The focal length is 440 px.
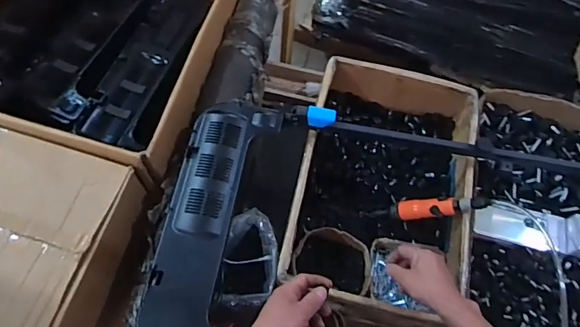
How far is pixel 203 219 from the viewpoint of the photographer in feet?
2.58

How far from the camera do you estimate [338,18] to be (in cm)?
186.3

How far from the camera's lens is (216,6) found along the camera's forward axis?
94.6 cm

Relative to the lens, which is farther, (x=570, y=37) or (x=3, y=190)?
(x=570, y=37)

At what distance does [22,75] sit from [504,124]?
1078mm

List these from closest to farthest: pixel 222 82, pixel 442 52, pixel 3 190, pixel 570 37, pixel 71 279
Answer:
1. pixel 71 279
2. pixel 3 190
3. pixel 222 82
4. pixel 570 37
5. pixel 442 52

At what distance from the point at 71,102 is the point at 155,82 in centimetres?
18.3

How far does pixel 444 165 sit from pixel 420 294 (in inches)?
15.82

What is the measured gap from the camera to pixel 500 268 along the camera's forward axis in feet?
3.05

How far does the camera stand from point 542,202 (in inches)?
38.78

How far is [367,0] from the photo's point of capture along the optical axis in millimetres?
1706

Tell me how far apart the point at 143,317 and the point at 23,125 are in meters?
0.44

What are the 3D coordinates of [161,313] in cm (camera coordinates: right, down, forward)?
(-21.3, 24.8, 72.7)

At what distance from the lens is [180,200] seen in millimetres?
785

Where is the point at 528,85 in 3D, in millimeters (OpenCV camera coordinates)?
(937, -305, 1719)

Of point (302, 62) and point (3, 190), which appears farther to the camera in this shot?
point (302, 62)

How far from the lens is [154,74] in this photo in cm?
101.5

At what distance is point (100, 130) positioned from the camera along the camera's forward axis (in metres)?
0.93

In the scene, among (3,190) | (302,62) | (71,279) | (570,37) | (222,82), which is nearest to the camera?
(71,279)

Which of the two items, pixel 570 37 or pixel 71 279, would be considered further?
pixel 570 37

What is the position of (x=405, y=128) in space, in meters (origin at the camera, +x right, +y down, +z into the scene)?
(0.288, -0.087, 1.095)

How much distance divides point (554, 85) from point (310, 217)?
1229 millimetres

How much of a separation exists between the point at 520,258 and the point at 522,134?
1.000 ft
